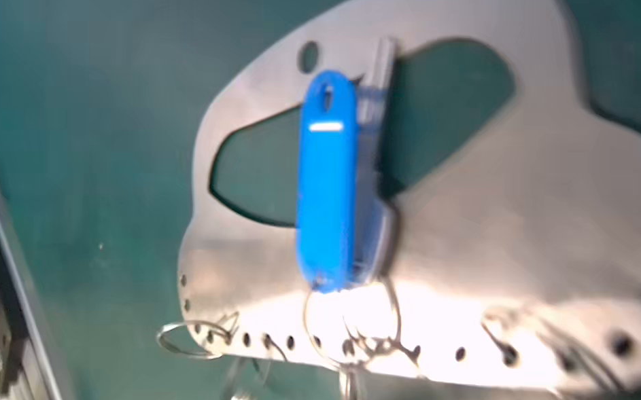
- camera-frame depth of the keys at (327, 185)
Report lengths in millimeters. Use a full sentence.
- From the viewpoint of this photo, the keys at (327, 185) are 105mm away.
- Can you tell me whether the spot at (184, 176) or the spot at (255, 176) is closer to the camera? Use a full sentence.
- Of the spot at (184, 176) and the spot at (255, 176), the one in front from the camera's view is the spot at (255, 176).
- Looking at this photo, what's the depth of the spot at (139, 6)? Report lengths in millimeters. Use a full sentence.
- By my estimate, the spot at (139, 6) is 196mm from the camera.
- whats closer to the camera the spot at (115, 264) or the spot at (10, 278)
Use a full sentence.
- Of the spot at (115, 264) and the spot at (10, 278), the camera is closer to the spot at (115, 264).
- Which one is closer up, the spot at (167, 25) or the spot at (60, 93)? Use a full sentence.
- Between the spot at (167, 25) and the spot at (60, 93), the lens is nearest to the spot at (167, 25).
